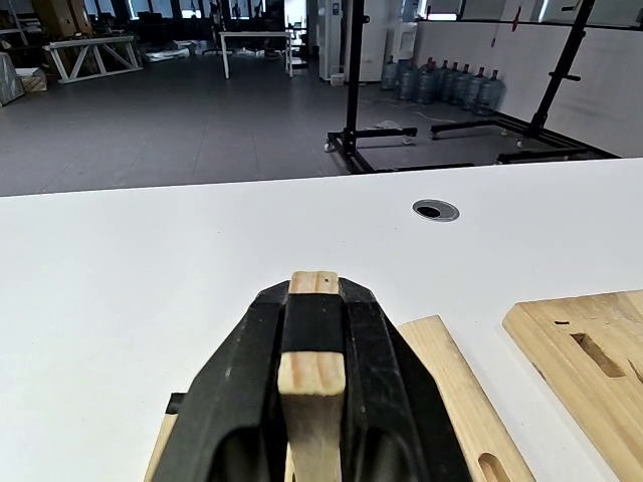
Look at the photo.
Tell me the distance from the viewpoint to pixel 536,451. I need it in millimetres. 182mm
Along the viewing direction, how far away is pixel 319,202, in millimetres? 423mm
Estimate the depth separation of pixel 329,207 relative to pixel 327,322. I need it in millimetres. 342mm
